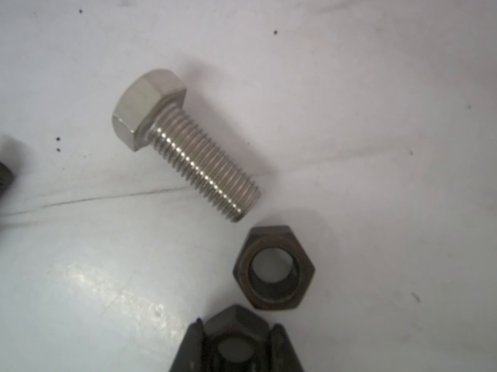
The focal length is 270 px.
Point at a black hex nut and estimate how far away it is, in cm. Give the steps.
Location: (281, 295)
Edge pixels: (241, 288), (303, 249)
Apparent size = sqrt((303 - 241)^2 + (288 - 249)^2) = 73 px
True size: about 2.3 cm
Depth = focal length * true size / apparent size = 270 * 2.3 / 73 = 8.5 cm
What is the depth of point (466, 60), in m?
0.089
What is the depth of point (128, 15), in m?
0.099
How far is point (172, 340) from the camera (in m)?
0.103
